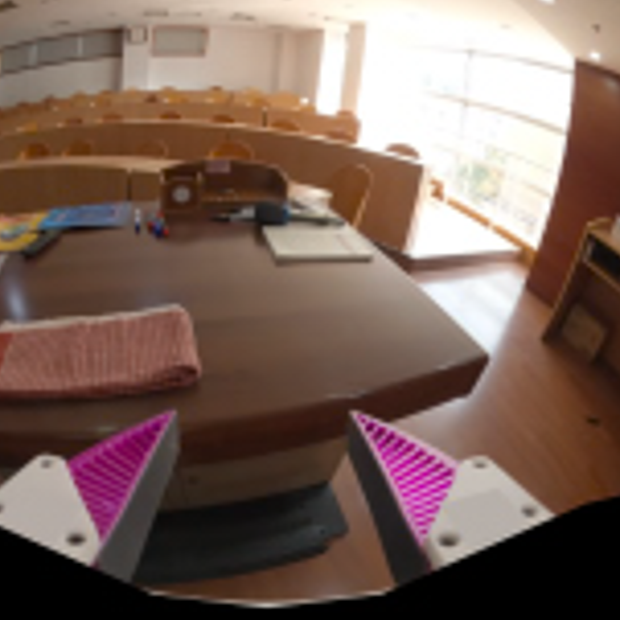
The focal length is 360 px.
Q: In the actual world, the pink-red towel at x=88, y=355 is how far from the spot at x=219, y=18? Tell me briefly.
A: Around 6.80 m.
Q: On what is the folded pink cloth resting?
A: On the dark brown desk
Q: Is the distance from the camera to the pink-red towel at x=88, y=355 smaller than the distance from the camera to the dark brown table at x=301, y=338? (Y/N)
A: Y
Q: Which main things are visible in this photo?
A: The photo shows a desk with a folded towel, a notebook, pens and other items on it, along with rows of seating, large windows and two gripper fingers.
Q: Is the spot at x=256, y=141 less than 2.5 m away from where the picture was taken? (Y/N)
A: N
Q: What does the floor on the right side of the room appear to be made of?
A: The floor appears to be made of wood or a wood-like laminate.
